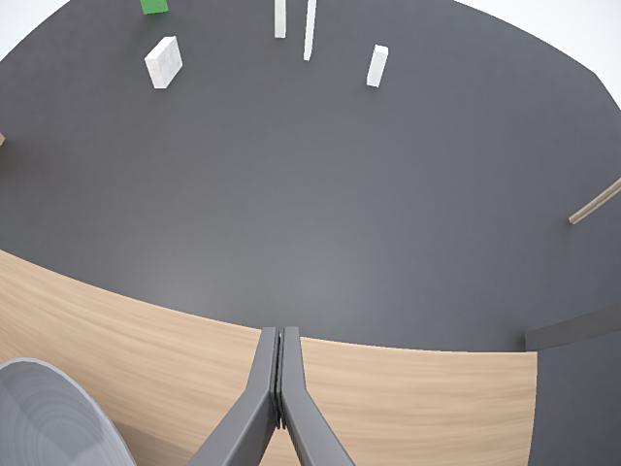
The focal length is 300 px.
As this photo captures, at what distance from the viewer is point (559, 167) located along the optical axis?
1.60 metres

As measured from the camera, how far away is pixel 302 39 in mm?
1913

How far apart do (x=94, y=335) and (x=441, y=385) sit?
27.9 centimetres

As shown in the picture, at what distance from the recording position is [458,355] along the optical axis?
207mm

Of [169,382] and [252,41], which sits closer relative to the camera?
[169,382]

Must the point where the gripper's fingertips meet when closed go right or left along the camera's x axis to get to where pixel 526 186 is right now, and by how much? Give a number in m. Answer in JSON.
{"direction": "right", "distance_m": 1.316}

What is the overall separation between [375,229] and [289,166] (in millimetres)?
490

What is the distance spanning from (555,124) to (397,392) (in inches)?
110.59

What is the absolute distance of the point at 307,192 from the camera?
1.32m

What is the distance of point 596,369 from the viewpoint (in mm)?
1005

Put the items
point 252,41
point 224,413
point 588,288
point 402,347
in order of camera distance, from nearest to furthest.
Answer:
point 224,413 → point 402,347 → point 588,288 → point 252,41

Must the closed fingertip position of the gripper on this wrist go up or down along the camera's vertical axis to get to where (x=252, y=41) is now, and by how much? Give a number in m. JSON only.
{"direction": "up", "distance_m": 1.454}

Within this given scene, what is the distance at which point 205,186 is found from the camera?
130.0 centimetres

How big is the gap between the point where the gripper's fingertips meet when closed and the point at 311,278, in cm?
105.8

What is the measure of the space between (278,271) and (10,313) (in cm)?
99.4

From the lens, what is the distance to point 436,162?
1.47 m

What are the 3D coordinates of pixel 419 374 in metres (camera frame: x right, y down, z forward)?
(0.083, 0.107, 0.200)

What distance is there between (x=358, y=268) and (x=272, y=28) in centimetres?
198.4

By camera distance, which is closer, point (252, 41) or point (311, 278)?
point (311, 278)

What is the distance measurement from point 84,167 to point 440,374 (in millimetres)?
1815

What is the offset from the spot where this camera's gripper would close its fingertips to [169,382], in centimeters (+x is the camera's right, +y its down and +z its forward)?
(-9.3, 6.6, 7.8)

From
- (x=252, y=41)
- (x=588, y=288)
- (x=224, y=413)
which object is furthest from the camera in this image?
(x=252, y=41)

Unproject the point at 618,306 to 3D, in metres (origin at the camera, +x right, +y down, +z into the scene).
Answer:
(1.036, 0.246, 0.603)

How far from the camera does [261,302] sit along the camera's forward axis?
1.10 metres

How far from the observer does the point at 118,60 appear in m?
1.76

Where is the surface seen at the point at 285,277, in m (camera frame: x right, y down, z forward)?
(-0.096, 0.171, 1.151)
